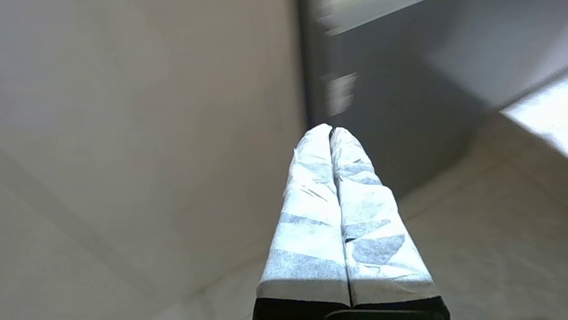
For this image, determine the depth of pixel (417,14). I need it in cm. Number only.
69.7
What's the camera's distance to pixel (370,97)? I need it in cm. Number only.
81.8
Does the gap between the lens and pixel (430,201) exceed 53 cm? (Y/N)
Y.
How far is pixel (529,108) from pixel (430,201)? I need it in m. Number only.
0.584
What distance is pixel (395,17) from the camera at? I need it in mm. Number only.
692
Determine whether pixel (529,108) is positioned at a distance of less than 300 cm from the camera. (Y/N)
Y.
